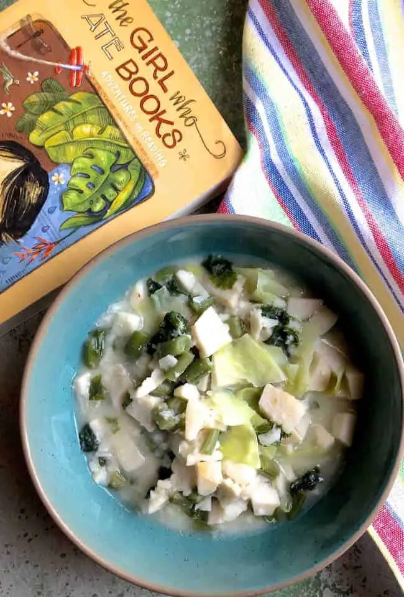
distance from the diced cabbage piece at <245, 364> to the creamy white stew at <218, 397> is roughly 2 cm
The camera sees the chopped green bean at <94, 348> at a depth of 47 cm.
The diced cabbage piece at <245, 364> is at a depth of 46 cm.
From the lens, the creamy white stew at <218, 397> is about 45 cm away.
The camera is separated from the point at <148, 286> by 47 cm.
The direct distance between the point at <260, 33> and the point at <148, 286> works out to 12 cm.
